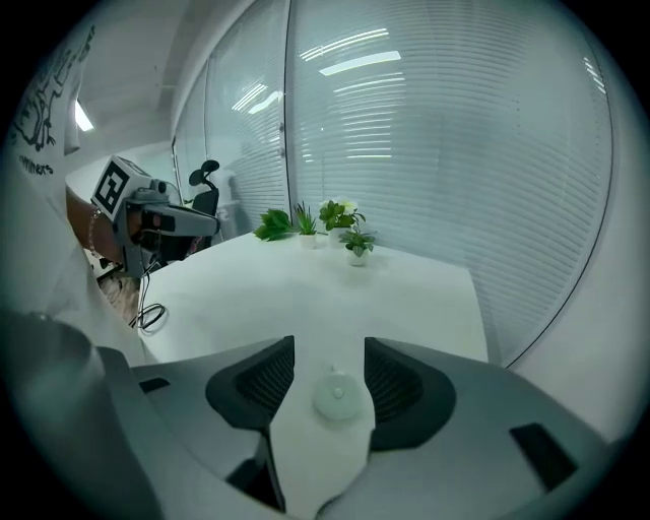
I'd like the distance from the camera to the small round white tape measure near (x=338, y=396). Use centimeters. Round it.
It's about 13 cm away.
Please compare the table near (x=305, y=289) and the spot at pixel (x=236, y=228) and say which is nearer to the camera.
The table near (x=305, y=289) is closer.
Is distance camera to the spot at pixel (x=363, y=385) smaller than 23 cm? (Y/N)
Y.
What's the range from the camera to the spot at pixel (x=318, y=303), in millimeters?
262 mm, roughly.
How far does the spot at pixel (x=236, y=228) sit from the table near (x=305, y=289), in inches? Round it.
Looks like 49 in.
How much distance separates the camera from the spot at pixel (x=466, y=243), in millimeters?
That's 337 mm.
